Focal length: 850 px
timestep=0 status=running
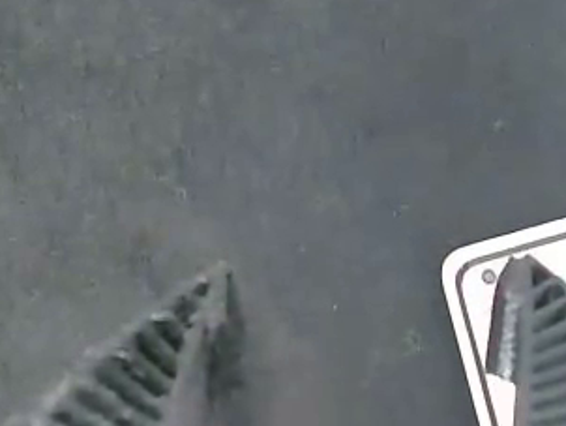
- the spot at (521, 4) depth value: 27 cm
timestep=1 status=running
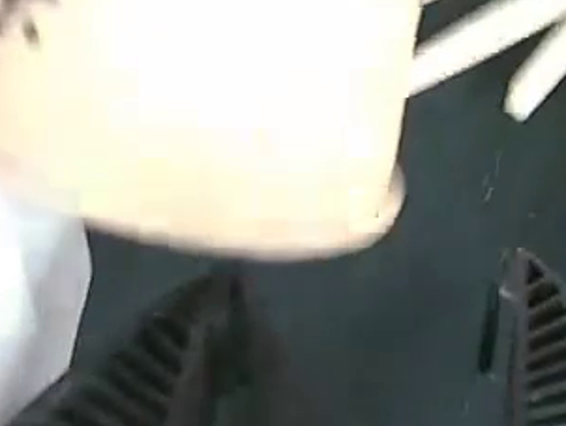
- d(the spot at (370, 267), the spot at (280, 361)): 3 cm
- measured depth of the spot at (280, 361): 21 cm
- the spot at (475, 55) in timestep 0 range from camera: 27 cm
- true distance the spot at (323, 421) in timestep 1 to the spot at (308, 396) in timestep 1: 1 cm
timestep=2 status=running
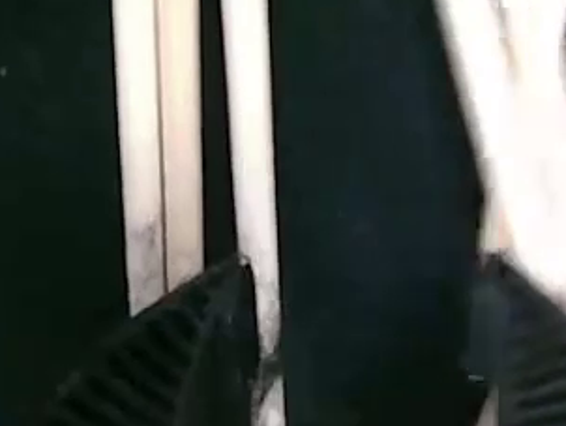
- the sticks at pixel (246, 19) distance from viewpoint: 11 cm
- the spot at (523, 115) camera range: 12 cm
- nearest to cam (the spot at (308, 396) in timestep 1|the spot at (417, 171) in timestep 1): the spot at (417, 171) in timestep 1
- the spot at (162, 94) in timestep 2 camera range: 12 cm
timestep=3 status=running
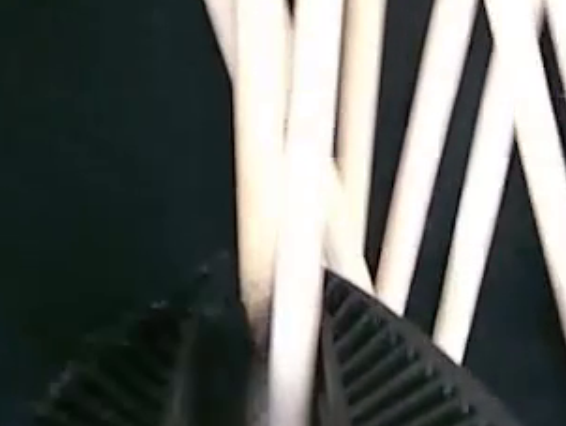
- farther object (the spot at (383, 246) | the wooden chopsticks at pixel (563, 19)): the spot at (383, 246)
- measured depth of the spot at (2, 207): 14 cm
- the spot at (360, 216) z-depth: 14 cm
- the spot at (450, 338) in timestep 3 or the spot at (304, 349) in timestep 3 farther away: the spot at (450, 338) in timestep 3
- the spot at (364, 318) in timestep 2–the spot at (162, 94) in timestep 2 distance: 5 cm
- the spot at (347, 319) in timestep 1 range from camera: 21 cm
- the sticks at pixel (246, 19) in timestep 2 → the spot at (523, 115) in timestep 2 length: 4 cm
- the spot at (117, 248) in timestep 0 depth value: 25 cm
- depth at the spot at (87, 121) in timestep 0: 25 cm
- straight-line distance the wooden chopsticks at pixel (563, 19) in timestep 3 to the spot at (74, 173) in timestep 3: 8 cm
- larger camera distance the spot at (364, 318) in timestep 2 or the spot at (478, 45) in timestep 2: the spot at (364, 318) in timestep 2
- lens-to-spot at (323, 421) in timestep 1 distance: 23 cm
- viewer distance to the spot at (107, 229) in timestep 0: 25 cm
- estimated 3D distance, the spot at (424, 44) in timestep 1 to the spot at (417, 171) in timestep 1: 3 cm
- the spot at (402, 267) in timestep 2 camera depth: 13 cm
